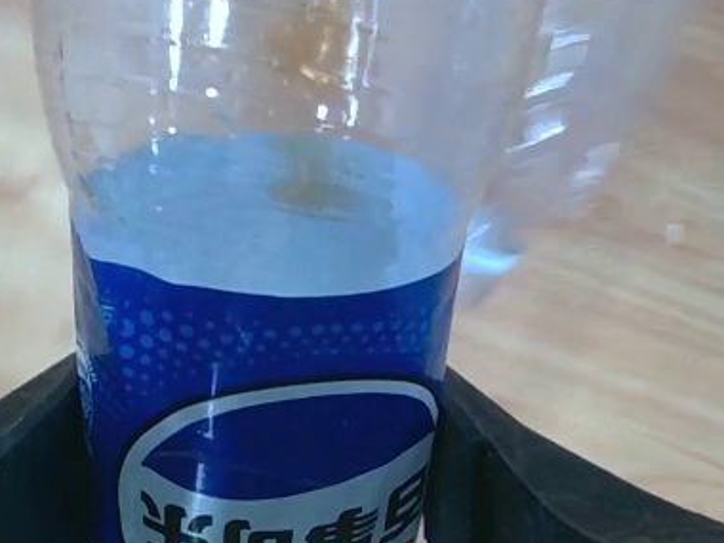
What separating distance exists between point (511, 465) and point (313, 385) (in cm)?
2.5

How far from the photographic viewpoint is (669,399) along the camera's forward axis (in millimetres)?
288

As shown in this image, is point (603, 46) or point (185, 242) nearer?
point (185, 242)

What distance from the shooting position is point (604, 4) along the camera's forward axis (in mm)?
251

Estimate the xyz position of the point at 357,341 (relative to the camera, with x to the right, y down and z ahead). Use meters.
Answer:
(-0.001, 0.009, 0.101)

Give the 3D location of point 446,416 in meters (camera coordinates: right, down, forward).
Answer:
(0.011, 0.020, 0.115)

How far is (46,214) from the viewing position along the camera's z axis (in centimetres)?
27.6

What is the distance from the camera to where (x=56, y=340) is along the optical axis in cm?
29.0

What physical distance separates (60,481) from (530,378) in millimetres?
203

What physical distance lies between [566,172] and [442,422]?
0.550 feet

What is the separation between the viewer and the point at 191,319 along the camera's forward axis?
9.7 cm

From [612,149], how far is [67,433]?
0.202 metres

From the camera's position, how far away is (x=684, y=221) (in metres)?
0.270

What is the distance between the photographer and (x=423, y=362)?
11.3 cm

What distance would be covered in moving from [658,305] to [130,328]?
0.718 feet

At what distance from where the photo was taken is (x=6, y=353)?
0.292 m

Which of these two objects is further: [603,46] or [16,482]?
[603,46]

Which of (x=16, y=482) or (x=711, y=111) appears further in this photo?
(x=711, y=111)

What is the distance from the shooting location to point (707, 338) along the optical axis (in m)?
0.282

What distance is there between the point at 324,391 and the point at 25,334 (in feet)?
0.732

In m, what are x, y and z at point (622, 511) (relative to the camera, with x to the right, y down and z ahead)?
(0.024, 0.023, 0.080)
